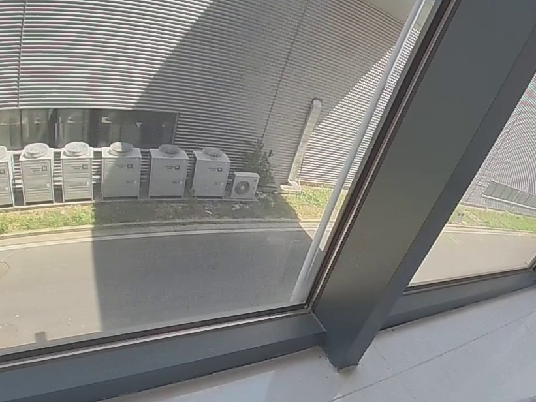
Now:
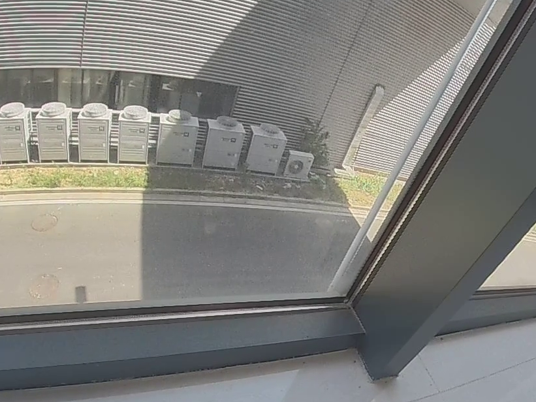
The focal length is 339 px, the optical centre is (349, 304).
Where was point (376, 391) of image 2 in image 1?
[342, 379]
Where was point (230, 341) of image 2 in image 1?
[214, 351]
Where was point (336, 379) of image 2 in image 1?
[307, 373]
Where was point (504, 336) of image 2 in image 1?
[451, 321]
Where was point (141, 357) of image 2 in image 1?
[142, 372]
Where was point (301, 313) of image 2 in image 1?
[269, 321]
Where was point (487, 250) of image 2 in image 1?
[410, 249]
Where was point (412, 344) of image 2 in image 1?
[365, 334]
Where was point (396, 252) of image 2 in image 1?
[341, 259]
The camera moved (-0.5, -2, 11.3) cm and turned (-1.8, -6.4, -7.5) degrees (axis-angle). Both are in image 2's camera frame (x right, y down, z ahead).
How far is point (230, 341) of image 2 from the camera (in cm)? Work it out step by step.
Same point in image 1: (214, 351)
Lens distortion: too large to triangulate
Depth: about 50.4 cm
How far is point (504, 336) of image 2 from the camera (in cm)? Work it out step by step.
Same point in image 1: (451, 321)
Lens distortion: too large to triangulate
Depth: about 91.2 cm
